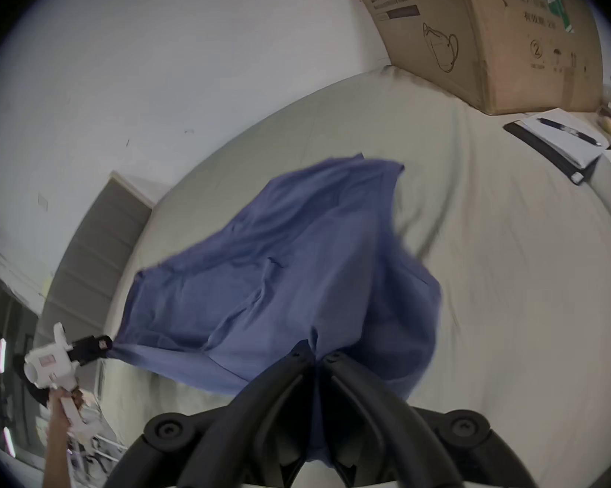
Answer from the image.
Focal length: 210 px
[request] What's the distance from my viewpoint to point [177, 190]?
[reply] Estimated at 900 mm.
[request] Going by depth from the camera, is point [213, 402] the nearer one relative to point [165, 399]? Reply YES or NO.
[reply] YES
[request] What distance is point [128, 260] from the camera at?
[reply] Close to 847 mm.
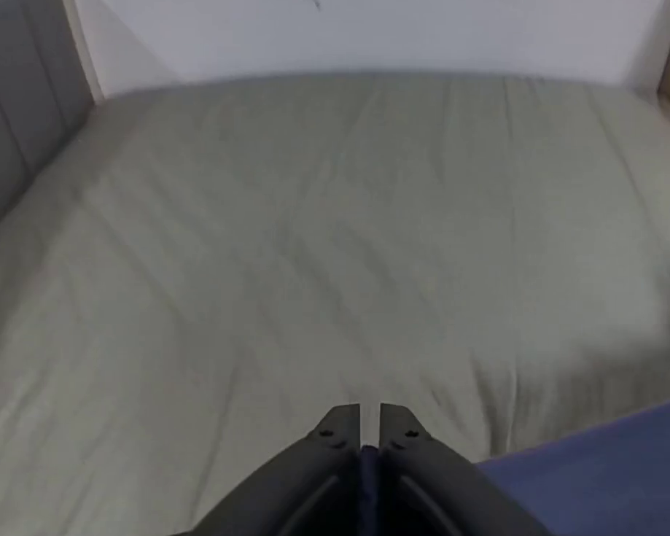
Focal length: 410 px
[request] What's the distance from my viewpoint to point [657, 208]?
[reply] Estimated at 501 mm.
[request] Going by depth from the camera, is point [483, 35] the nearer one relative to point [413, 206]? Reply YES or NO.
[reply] NO
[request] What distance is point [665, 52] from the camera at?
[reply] Close to 743 mm.
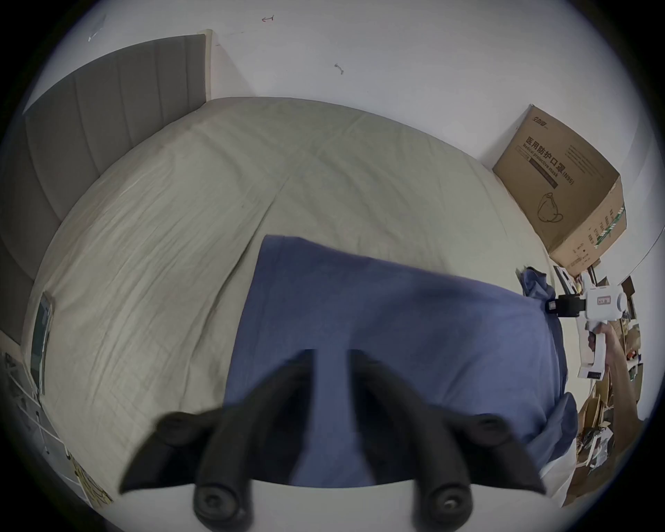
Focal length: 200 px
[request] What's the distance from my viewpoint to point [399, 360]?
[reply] Estimated at 162 mm.
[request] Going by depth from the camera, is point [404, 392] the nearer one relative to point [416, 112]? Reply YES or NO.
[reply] YES
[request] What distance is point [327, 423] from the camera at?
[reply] Close to 125 mm.
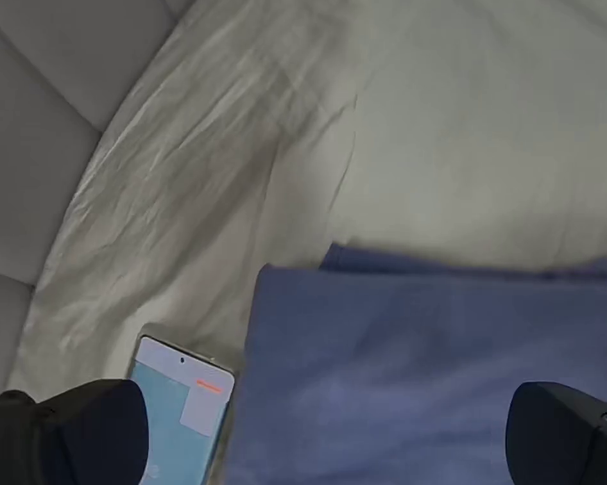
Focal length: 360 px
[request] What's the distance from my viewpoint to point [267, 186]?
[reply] Estimated at 243 mm.
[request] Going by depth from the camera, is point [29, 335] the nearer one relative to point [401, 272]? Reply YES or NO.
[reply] NO
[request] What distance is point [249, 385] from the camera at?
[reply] Close to 198 mm.
